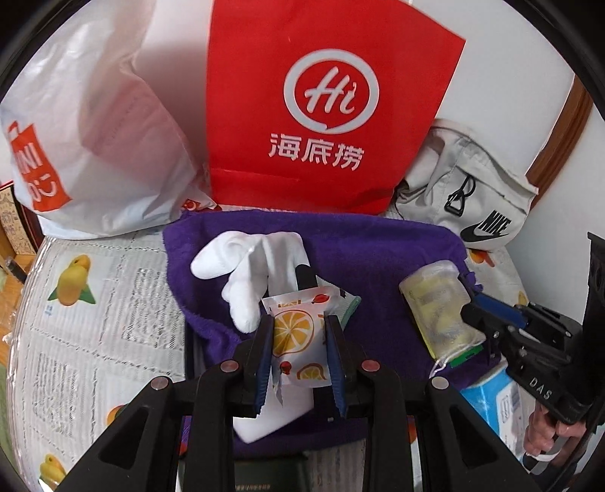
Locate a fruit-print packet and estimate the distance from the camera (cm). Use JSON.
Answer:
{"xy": [299, 341], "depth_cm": 11.2}

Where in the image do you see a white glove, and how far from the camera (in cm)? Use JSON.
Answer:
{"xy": [250, 273], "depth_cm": 14.2}

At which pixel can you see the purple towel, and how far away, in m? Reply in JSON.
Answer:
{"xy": [378, 257], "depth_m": 0.268}

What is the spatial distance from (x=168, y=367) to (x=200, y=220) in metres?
0.138

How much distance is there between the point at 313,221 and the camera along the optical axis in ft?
0.789

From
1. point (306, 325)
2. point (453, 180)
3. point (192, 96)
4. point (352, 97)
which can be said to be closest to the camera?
point (306, 325)

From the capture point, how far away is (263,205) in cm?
27.4

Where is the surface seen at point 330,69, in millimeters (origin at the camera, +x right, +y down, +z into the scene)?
(27, -162, 143)

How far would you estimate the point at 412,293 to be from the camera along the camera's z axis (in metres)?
0.226

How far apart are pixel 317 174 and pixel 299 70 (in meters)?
0.115

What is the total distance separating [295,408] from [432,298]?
0.176m

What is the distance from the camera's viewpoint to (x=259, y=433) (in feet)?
0.379

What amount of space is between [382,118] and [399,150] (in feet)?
0.148

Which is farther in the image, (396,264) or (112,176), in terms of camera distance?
(396,264)

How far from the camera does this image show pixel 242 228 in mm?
221

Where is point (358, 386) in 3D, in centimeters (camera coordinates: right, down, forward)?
(2.1, 4.3, 7.0)

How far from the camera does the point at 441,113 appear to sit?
276 millimetres

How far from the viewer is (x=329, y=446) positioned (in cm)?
12.3

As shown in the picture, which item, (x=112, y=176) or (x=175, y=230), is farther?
(x=175, y=230)

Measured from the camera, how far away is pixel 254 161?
0.737 ft
